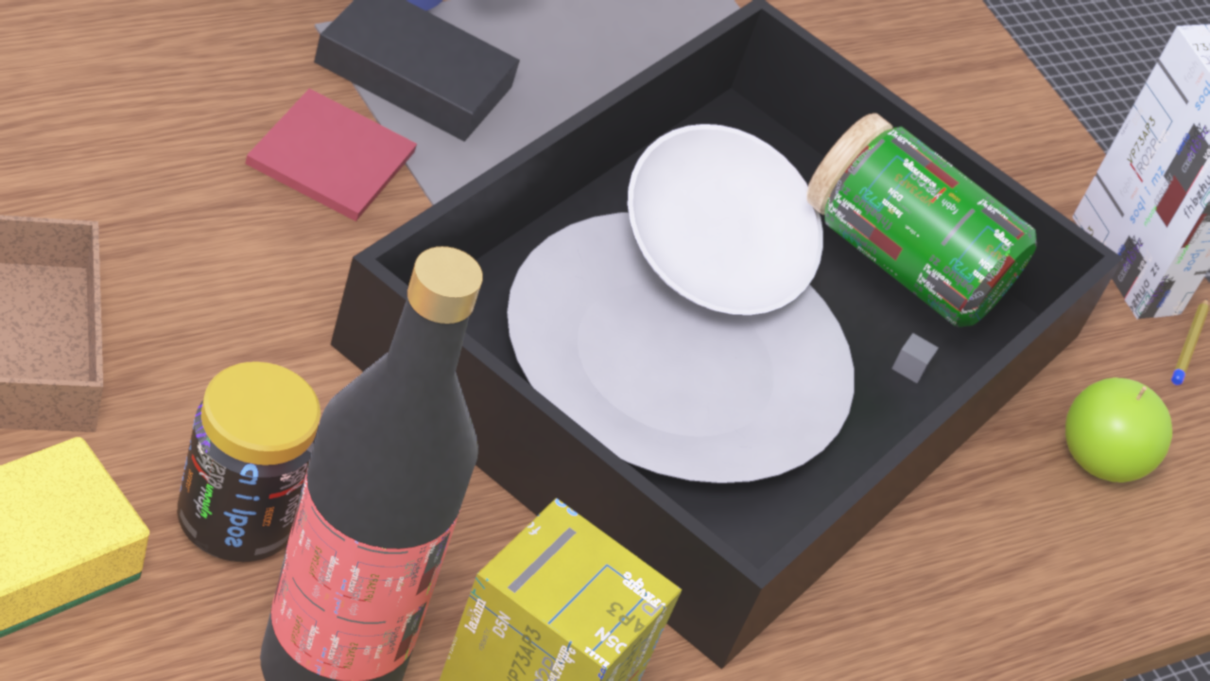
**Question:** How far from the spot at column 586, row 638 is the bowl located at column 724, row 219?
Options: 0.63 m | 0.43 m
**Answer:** 0.43 m

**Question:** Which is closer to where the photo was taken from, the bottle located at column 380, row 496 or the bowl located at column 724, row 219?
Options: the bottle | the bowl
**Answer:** the bottle

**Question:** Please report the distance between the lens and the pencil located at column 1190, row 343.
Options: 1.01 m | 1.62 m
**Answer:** 1.62 m

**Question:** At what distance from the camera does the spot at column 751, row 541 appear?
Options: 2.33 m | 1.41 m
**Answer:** 1.41 m

